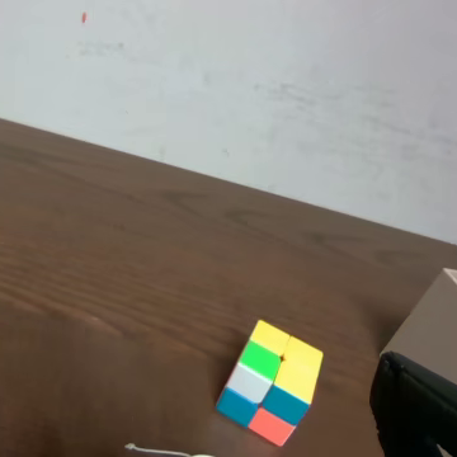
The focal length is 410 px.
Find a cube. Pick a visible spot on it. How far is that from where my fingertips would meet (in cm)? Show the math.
Where the fingertips would meet: pixel (165, 375), depth ≈ 9.5 cm
Cube: pixel (265, 397), depth ≈ 26.0 cm
Forward = object depth - fingertip depth = 26.0 - 9.5 = 16.5 cm
Right of the fingertips ≈ 6.2 cm
Down from the fingertips ≈ 7.3 cm
Total distance = √(forward² + right² + down²) = √(16.5² + 6.2² + 7.3²) = 19.1 cm
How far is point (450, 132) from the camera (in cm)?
54.4
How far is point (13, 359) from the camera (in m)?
0.282
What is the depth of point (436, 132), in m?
0.546
